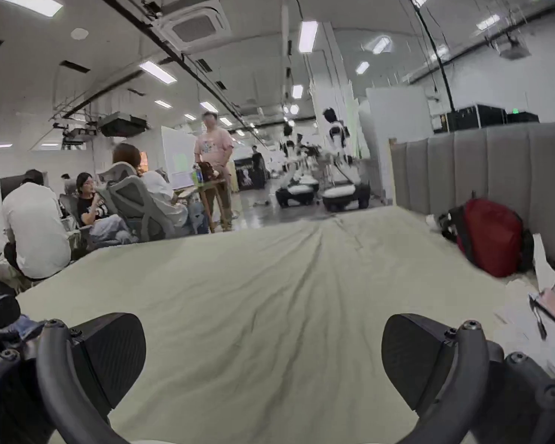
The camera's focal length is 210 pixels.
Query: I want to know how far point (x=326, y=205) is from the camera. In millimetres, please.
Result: approximately 3169 mm
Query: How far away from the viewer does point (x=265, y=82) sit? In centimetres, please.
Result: approximately 654.6 cm
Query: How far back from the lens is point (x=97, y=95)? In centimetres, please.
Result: approximately 353.6 cm
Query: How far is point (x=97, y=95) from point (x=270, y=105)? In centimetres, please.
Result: approximately 574.1 cm
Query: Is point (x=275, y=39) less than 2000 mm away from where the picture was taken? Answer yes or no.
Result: no
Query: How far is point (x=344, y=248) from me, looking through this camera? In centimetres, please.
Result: approximately 71.2 cm
